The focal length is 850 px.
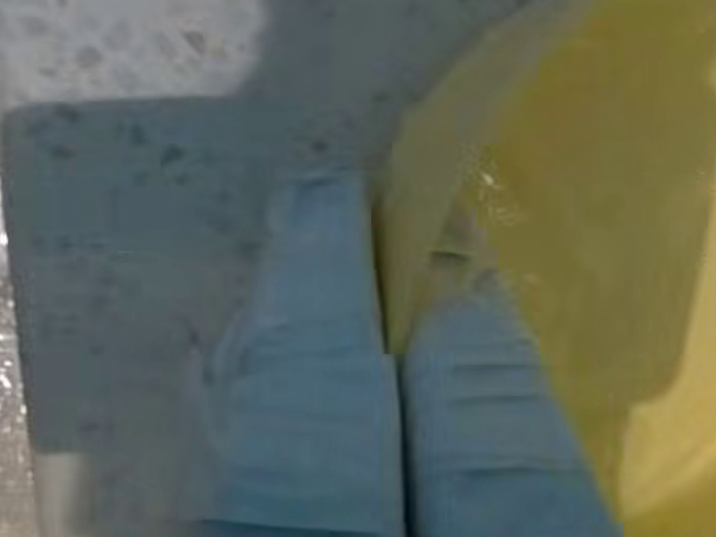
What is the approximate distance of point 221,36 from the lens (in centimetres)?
13.7

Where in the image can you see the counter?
(129, 1)

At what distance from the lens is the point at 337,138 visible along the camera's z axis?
14.5cm

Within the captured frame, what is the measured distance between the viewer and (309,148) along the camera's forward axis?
0.476ft

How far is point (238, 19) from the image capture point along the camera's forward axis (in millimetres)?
138
